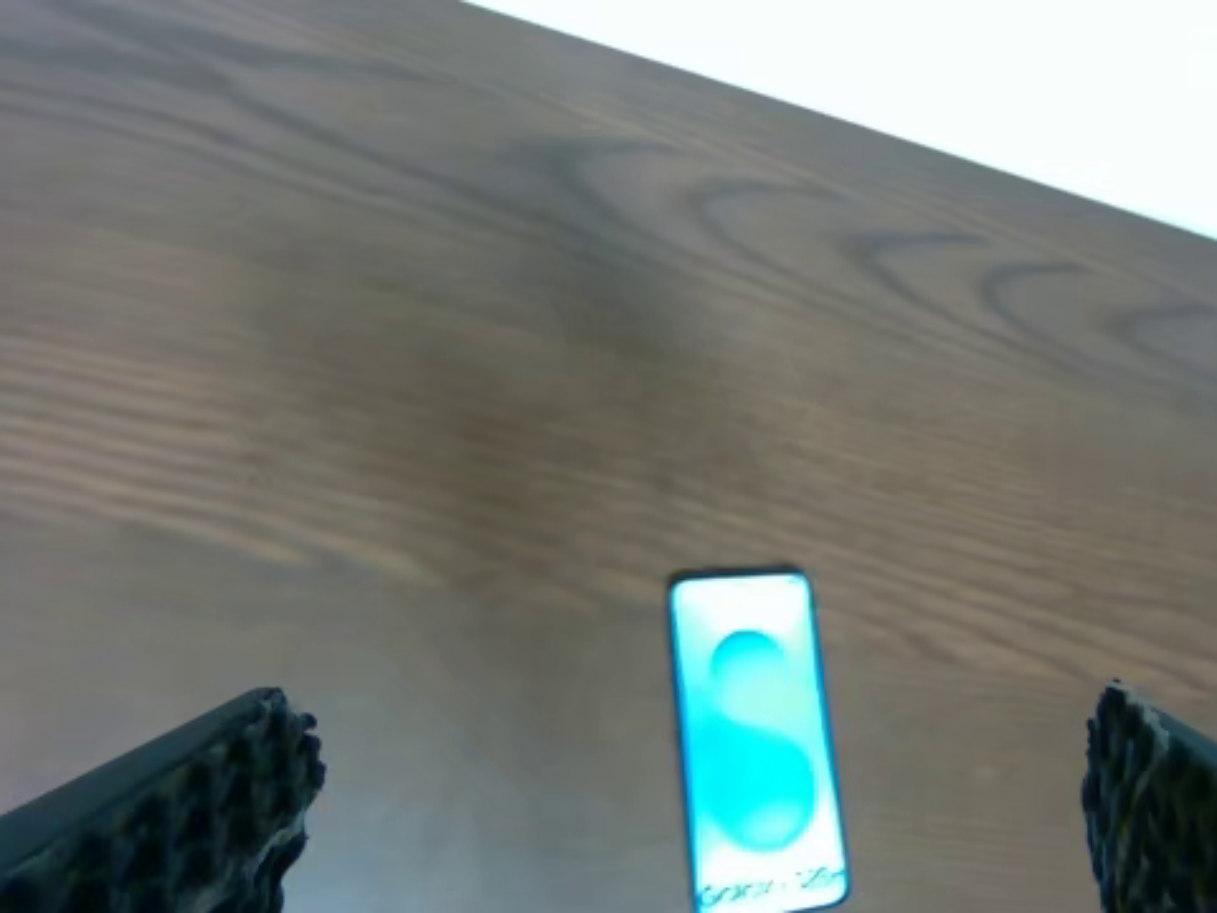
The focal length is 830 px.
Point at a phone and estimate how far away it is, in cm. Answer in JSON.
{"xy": [749, 693], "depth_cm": 40.1}
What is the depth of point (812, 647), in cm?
41.8
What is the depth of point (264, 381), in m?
0.389
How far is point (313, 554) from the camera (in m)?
0.371
